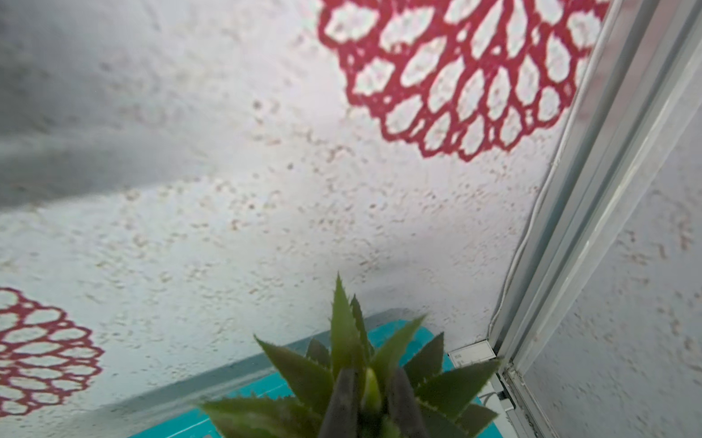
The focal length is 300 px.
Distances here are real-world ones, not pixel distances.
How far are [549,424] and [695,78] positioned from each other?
0.343m

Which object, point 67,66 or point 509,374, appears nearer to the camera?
point 67,66

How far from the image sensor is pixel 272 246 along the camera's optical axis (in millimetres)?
224

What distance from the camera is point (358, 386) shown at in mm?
87

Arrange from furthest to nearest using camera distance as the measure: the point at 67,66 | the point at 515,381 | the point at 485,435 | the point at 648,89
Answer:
the point at 515,381 → the point at 485,435 → the point at 648,89 → the point at 67,66

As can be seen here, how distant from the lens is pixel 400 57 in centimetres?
15.9

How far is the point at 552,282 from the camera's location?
0.262 metres

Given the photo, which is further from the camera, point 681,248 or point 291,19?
point 681,248

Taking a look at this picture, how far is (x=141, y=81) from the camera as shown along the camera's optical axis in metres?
0.145

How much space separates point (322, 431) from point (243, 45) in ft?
0.484

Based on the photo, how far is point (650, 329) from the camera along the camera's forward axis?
0.203 meters

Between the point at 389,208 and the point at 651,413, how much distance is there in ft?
0.815

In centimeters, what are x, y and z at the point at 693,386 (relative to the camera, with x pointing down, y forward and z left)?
(10.4, 18.2, -22.7)

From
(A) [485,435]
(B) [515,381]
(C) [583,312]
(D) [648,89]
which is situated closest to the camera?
(D) [648,89]

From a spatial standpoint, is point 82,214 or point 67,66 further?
point 82,214

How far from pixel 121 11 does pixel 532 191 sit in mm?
278

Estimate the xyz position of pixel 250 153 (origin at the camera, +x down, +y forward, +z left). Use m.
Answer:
(-0.035, 0.178, 0.057)

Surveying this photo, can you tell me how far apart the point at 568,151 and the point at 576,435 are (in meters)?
0.277

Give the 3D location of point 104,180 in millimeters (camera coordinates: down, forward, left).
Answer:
(-19, 171, 131)

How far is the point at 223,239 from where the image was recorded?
0.694ft

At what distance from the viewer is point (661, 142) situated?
0.563 feet

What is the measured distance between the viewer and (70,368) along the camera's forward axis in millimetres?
258

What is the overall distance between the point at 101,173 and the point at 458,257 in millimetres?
263
